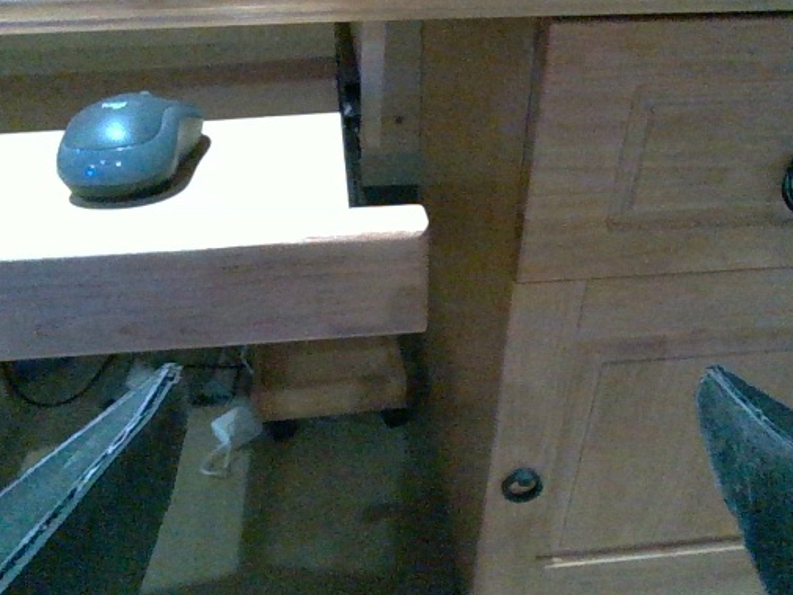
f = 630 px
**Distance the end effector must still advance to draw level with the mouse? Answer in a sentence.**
I'd say 180 mm.

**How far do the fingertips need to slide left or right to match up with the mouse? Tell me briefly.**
From here, 121 mm to the left.

